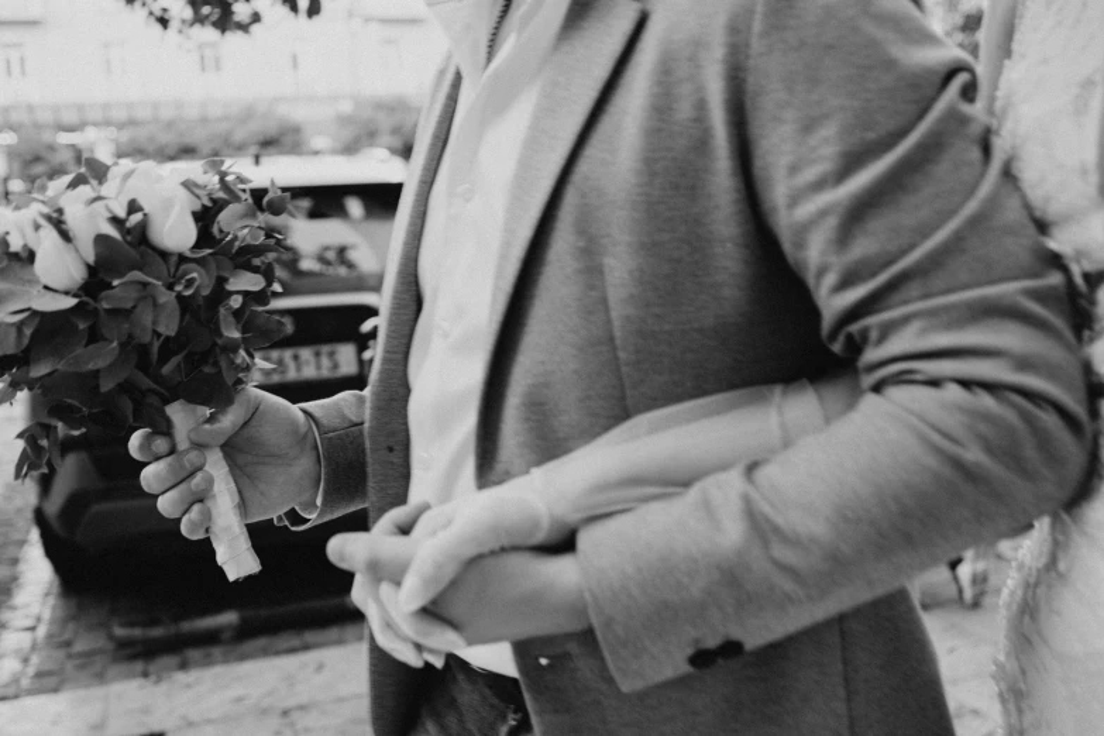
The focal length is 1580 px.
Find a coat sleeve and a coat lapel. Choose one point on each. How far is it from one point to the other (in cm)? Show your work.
Coat sleeve: pixel (337, 458), depth ~ 120.9 cm
Coat lapel: pixel (402, 310), depth ~ 111.1 cm
Difference in the image plane ~ 12.4 cm
Depth difference = 120.9 - 111.1 = 9.8 cm
Total distance = sqrt(difference in the image plane**2 + depth difference**2) = sqrt(12.4**2 + 9.8**2) = 15.8 cm
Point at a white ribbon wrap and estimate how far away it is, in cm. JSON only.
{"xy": [217, 498], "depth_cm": 117.3}
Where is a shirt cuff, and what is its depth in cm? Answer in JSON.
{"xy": [306, 508], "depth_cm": 123.5}
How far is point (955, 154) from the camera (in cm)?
87.0
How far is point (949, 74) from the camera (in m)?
0.883
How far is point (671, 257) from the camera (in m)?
0.916
